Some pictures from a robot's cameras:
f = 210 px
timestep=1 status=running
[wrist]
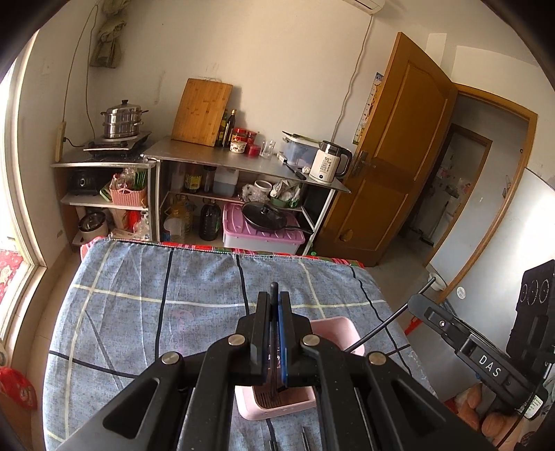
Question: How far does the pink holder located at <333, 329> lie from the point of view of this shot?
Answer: Roughly 278 mm from the viewpoint.

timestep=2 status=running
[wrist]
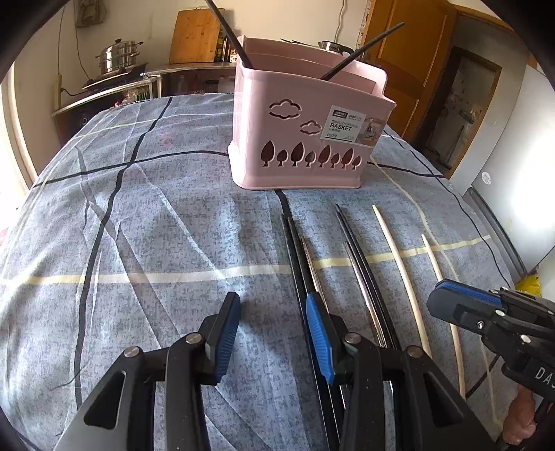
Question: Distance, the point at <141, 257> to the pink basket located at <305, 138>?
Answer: approx 164 mm

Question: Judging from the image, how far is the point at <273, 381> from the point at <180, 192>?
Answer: The distance is about 165 mm.

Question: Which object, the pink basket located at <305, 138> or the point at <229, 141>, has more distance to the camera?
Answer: The more distant is the point at <229, 141>.

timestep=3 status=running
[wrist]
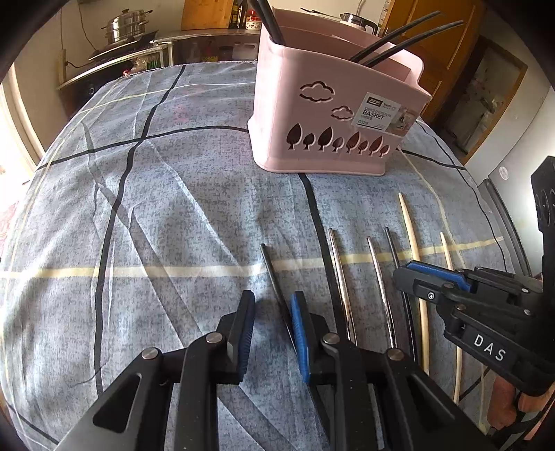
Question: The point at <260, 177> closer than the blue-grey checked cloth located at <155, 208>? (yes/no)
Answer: No.

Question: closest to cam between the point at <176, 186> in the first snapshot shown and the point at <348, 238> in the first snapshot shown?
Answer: The point at <176, 186> in the first snapshot shown is nearer the lens.

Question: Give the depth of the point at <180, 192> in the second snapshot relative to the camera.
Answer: I'd say 174 mm.

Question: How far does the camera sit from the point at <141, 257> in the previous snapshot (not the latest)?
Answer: It's about 130 mm away.

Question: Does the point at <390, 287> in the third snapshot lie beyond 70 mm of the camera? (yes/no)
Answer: Yes.

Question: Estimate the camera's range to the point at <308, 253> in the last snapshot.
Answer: I'd say 147 mm.

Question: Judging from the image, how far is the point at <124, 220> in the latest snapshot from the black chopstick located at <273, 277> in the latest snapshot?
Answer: Estimated: 122 mm.

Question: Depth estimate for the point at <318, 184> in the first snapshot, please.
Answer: 1145 mm from the camera.

